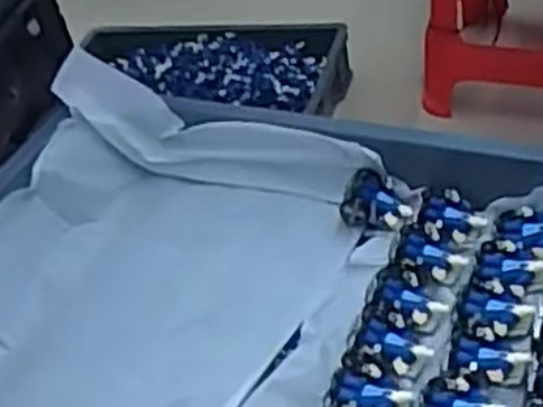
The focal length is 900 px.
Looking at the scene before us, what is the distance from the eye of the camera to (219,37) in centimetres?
218.0

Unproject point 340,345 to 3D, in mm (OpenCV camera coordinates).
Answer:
(54, 110, 691)

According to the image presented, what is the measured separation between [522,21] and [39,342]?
1.780 meters

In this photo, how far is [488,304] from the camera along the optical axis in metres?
0.700

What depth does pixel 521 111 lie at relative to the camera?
179.7 cm

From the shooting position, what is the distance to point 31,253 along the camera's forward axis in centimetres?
90.1

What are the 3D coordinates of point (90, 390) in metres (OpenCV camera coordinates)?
(-0.145, 0.155, 0.766)

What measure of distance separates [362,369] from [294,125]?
10.48 inches

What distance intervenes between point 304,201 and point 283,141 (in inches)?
2.46

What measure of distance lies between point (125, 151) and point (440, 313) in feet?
1.281

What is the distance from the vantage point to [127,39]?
7.706 feet

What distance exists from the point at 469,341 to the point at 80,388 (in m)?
0.327

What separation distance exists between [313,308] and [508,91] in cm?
120.6

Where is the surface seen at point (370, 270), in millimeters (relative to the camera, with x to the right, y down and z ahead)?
(85, 57, 756)

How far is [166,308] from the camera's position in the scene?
2.662 feet

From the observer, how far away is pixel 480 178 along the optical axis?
782 millimetres

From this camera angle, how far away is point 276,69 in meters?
2.068

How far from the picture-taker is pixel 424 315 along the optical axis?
69.9cm
